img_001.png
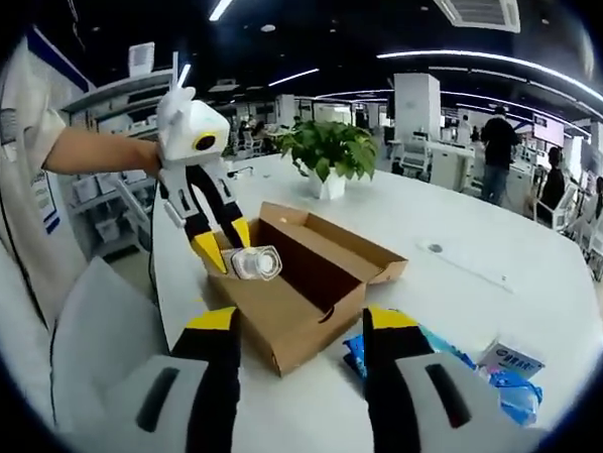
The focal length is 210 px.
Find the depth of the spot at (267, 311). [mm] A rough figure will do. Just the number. 344
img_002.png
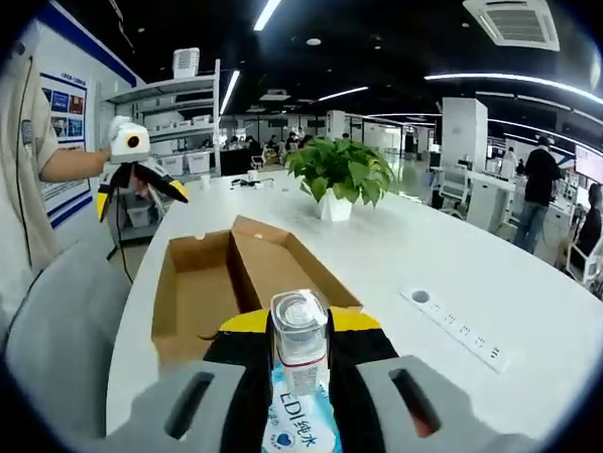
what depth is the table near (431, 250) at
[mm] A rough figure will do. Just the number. 543
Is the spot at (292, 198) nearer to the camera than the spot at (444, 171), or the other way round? spot at (292, 198)
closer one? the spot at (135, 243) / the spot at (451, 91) spot at (135, 243)
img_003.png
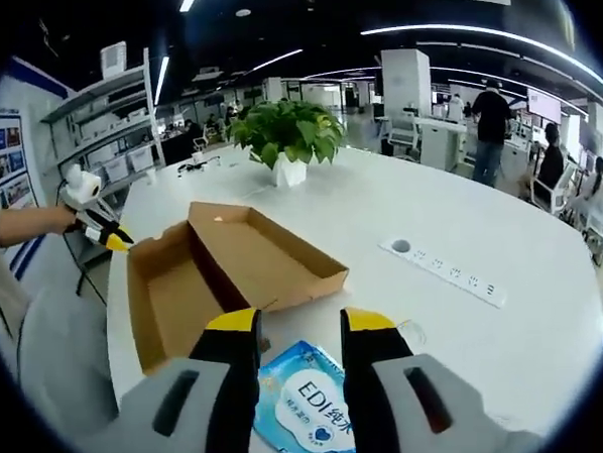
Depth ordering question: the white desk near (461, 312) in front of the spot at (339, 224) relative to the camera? yes
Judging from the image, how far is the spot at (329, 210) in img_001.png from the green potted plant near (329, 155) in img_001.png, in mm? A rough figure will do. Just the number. 183
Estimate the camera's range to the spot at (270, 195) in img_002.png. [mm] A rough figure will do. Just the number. 1097
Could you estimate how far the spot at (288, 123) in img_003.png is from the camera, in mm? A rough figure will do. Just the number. 560
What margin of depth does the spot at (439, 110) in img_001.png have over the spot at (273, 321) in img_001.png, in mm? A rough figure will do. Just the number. 3889
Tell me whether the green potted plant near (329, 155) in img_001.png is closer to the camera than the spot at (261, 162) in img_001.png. yes
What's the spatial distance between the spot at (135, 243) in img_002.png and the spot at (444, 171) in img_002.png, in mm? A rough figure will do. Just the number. 4388
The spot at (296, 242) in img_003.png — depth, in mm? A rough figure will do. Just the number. 386
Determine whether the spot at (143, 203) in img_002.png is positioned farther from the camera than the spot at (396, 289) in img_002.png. yes
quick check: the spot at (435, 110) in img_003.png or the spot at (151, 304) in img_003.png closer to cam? spot at (151, 304) in img_003.png
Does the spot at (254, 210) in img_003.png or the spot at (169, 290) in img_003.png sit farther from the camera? spot at (254, 210) in img_003.png
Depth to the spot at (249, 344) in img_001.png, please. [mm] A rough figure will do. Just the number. 284
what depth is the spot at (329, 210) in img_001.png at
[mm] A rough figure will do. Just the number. 709
